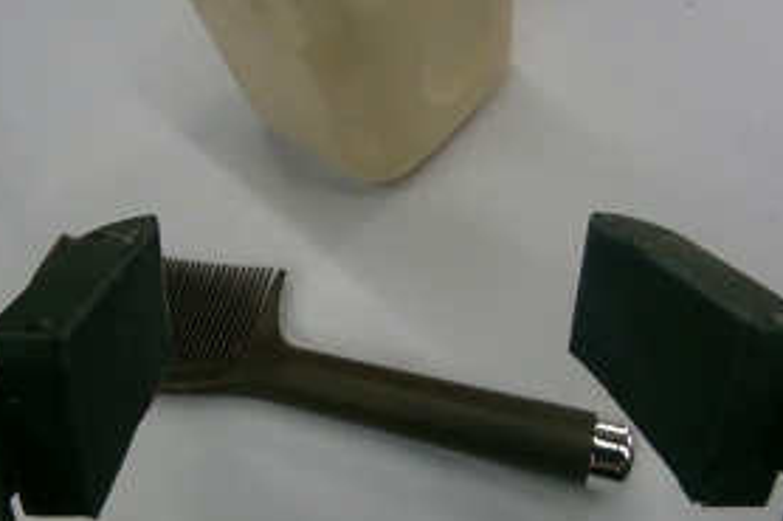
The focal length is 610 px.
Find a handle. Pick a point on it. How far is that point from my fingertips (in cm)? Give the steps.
Where the fingertips would meet: pixel (376, 302), depth ≈ 11.2 cm
Handle: pixel (522, 432), depth ≈ 15.9 cm
Ahead = object depth − fingertip depth = 15.9 − 11.2 = 4.7 cm
Right of the fingertips ≈ 4.2 cm
Down from the fingertips ≈ 3.7 cm
Distance = √(ahead² + right² + down²) = √(4.7² + 4.2² + 3.7²) = 7.3 cm
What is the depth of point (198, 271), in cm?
22.2
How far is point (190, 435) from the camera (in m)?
0.199
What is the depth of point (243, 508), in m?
0.184
